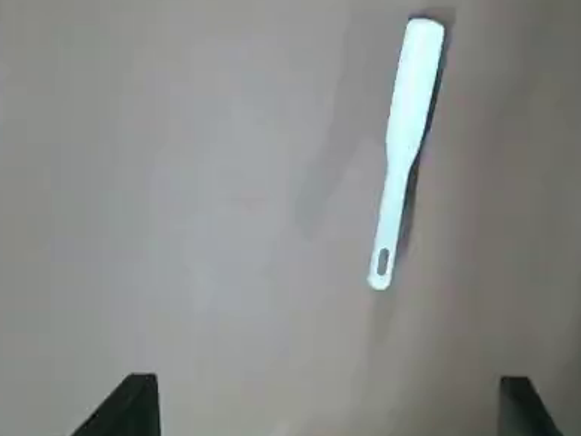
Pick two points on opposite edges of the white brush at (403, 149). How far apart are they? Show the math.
Actual span ≈ 27.4 cm
Endpoints: (379, 289), (426, 20)
Apparent span = √((426 - 379)² + (289 - 20)²) = 273 px
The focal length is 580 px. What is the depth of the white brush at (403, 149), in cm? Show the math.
Distance = focal length · actual span / apparent span = 580 · 27.4 / 273 = 58.2 cm
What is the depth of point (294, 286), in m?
0.679
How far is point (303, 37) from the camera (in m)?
0.623
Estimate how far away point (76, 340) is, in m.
0.697
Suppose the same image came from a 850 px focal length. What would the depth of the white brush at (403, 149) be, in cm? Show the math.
Distance = focal length · actual span / apparent span = 850 · 27.4 / 273 = 85.3 cm
